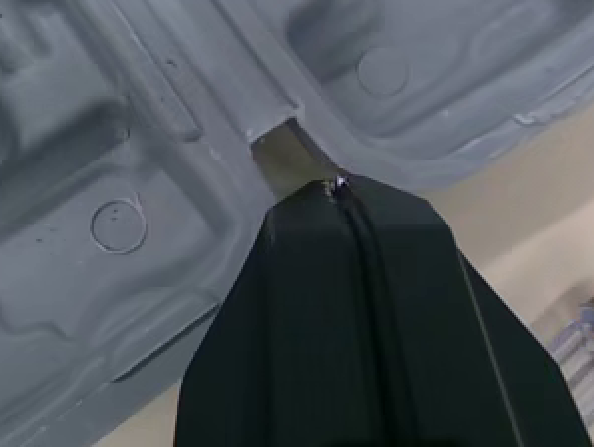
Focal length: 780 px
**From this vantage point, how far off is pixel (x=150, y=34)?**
0.108m.

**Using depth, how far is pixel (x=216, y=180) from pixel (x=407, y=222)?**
0.036m.

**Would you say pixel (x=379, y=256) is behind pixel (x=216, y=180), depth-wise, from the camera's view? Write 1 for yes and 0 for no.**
0

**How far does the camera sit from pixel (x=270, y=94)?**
0.108m.

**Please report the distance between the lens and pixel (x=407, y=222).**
0.079m.

